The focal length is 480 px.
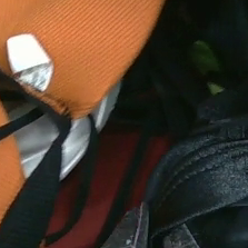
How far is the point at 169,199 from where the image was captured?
0.433 feet

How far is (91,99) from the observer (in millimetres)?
200

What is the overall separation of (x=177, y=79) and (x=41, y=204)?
82mm

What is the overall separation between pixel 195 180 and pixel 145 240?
27 mm

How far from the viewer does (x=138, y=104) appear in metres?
0.243

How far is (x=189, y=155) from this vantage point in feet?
0.456

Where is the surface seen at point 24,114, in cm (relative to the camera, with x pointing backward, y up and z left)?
(-19.3, 0.3, 3.8)

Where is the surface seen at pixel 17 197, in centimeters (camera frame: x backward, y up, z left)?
(-18.2, -2.8, 4.0)

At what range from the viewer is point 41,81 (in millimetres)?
197

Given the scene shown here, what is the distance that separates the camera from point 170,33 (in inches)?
8.53

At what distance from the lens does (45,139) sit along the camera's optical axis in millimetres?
196

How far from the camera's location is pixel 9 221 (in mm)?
178

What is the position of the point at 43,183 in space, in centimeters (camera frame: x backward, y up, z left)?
(-18.5, -2.3, 3.0)

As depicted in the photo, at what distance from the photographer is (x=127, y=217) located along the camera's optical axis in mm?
128
